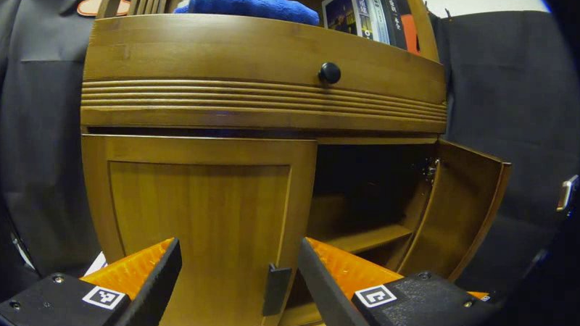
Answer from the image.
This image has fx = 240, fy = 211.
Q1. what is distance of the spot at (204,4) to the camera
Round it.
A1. Maybe 8 inches.

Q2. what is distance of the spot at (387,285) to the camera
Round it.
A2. Maybe 3 inches.

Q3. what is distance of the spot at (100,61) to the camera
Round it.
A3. Maybe 6 inches.

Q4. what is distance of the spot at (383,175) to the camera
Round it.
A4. Maybe 20 inches.

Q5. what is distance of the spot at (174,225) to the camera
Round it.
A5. Maybe 9 inches.

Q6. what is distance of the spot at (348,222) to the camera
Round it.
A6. Maybe 19 inches.

